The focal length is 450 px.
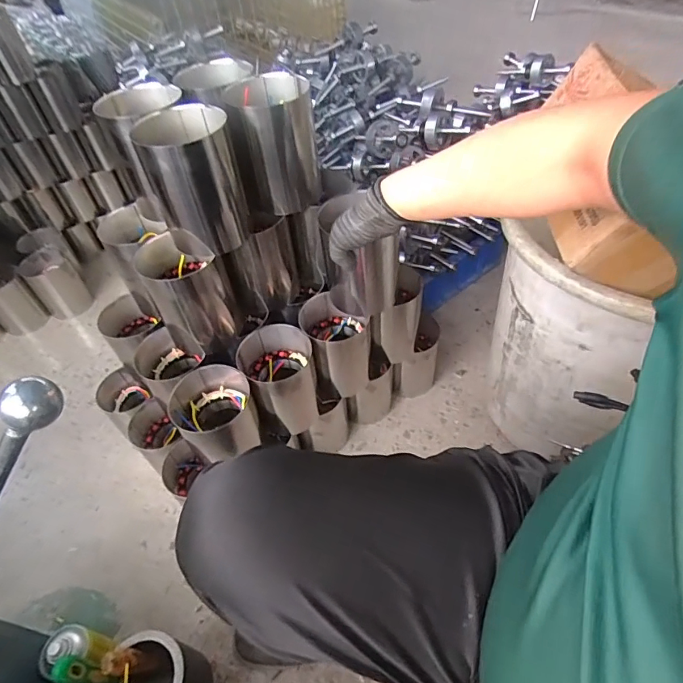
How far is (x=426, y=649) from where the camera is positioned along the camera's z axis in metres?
0.364

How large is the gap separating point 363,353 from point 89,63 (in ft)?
4.536

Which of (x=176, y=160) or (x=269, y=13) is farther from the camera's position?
(x=269, y=13)

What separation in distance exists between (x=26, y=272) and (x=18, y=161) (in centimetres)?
31.2

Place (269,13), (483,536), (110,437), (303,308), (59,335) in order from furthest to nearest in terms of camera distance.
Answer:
1. (269,13)
2. (59,335)
3. (110,437)
4. (303,308)
5. (483,536)

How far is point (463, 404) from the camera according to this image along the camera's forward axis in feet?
3.297

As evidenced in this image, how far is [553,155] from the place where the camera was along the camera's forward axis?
1.349ft

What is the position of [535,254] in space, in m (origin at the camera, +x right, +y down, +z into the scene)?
(0.253, -0.113, 0.587)

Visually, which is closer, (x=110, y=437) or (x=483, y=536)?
(x=483, y=536)

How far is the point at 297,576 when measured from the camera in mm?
325

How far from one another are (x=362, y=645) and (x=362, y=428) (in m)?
0.625

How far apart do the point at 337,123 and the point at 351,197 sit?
0.791 m

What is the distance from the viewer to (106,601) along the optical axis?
0.790 meters

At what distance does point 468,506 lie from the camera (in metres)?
0.384

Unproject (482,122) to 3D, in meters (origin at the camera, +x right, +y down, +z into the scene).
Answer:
(0.321, -0.498, 1.028)

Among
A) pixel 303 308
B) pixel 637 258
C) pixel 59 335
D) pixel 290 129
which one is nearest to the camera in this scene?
pixel 637 258

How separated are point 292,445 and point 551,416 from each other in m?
0.463

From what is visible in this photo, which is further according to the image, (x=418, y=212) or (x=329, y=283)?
(x=329, y=283)

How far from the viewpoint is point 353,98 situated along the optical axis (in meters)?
1.274

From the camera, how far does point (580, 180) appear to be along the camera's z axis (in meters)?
0.395

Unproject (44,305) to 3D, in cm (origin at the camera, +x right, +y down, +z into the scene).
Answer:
(-82.5, -10.0, 125.3)

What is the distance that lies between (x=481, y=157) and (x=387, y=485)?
1.125 feet

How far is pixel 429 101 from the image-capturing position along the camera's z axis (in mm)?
1001
